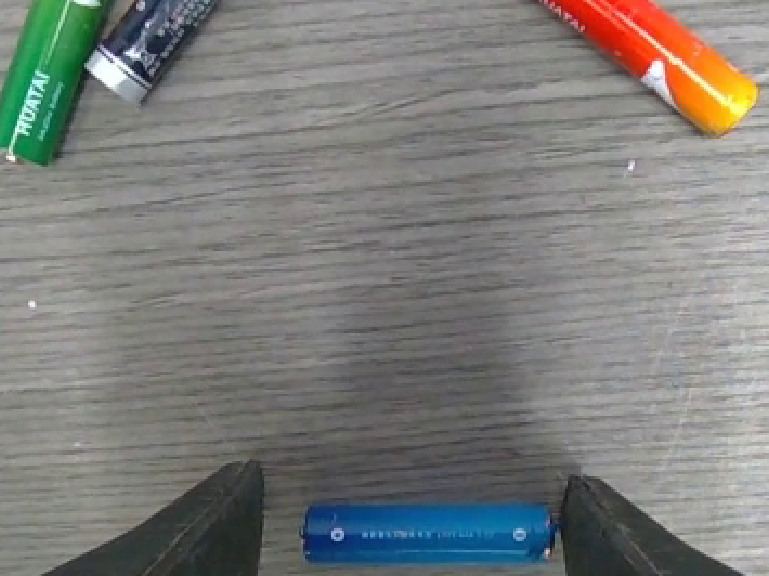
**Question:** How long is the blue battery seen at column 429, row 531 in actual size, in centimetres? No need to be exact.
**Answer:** 4 centimetres

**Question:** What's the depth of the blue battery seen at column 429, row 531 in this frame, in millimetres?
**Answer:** 143 millimetres

